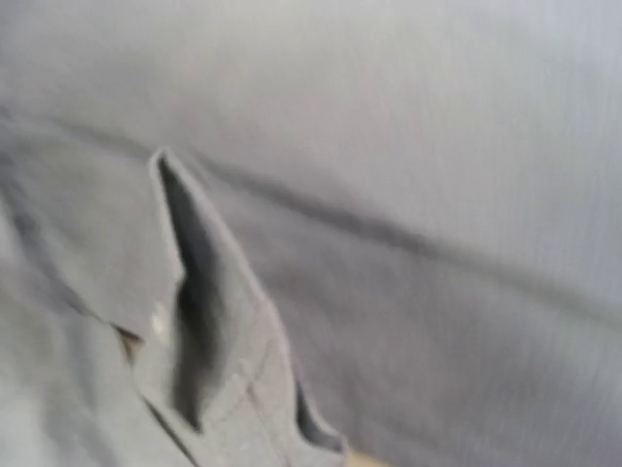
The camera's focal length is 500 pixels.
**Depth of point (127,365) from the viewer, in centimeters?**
The camera is 22.6 centimeters from point (127,365).

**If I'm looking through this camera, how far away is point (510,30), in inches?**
It's roughly 9.9 inches from the lens.

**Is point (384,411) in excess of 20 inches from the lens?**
No.

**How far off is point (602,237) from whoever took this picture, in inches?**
It's 8.2 inches away.

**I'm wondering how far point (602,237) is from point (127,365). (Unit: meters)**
They're about 0.231 meters apart.

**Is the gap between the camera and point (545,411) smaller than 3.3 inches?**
No.

